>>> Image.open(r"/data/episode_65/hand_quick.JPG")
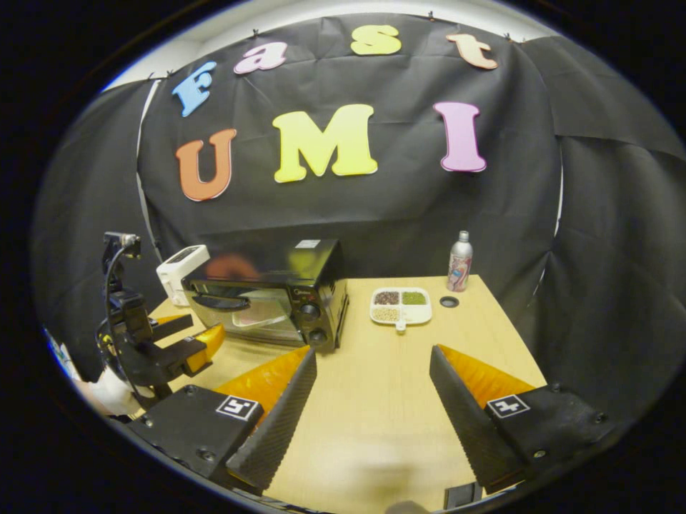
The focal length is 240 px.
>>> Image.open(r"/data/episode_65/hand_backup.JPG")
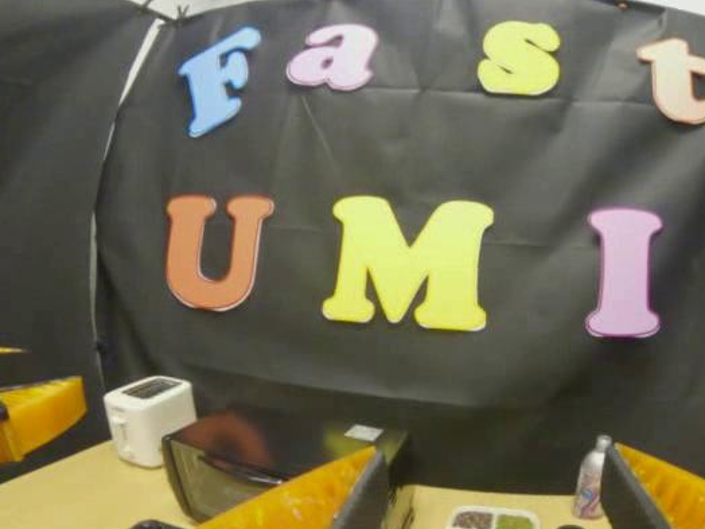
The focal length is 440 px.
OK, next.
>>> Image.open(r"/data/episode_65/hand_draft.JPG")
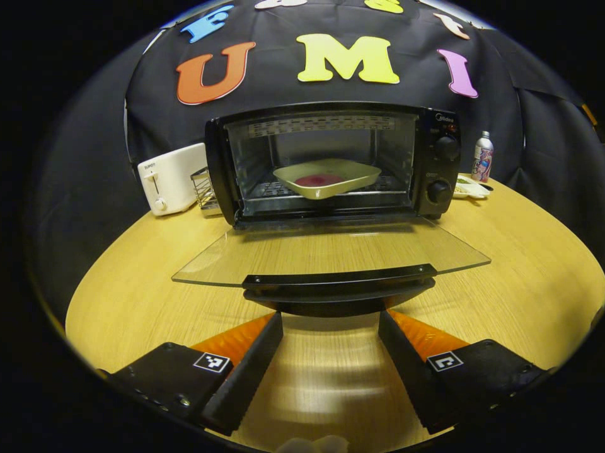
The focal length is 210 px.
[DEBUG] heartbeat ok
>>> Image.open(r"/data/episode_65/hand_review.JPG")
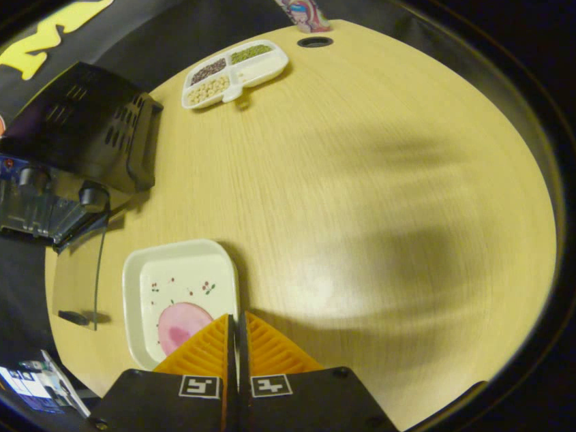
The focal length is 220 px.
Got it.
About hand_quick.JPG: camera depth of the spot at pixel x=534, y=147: 538 millimetres
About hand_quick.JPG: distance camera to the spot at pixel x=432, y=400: 298 millimetres
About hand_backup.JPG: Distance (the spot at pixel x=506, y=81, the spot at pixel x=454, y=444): 991 millimetres
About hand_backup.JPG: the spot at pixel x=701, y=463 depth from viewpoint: 645 millimetres
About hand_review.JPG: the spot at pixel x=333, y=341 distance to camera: 119 millimetres
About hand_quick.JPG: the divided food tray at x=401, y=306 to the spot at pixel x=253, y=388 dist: 523 millimetres
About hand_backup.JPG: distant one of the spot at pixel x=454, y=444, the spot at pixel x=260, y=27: The spot at pixel x=260, y=27
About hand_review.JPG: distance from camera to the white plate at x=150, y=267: 182 millimetres
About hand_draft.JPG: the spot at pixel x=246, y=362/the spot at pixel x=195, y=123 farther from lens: The spot at pixel x=195, y=123
